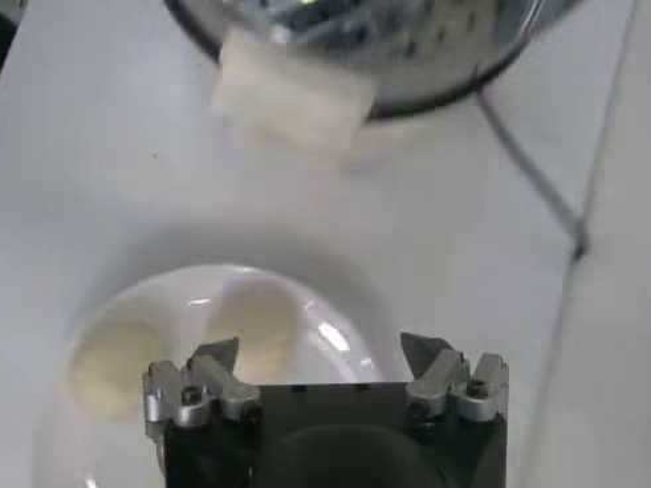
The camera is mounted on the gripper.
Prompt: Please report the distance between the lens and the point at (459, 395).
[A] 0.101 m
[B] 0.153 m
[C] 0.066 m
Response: [B] 0.153 m

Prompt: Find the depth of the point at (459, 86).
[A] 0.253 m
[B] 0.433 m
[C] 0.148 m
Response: [A] 0.253 m

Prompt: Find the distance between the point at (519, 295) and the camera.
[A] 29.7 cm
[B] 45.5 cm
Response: [B] 45.5 cm

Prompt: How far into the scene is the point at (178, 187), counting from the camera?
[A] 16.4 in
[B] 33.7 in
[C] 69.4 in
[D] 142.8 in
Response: [A] 16.4 in

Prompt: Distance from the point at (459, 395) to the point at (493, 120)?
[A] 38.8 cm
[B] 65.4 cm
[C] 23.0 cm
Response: [A] 38.8 cm

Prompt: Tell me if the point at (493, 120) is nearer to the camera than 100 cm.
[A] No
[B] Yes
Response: [B] Yes

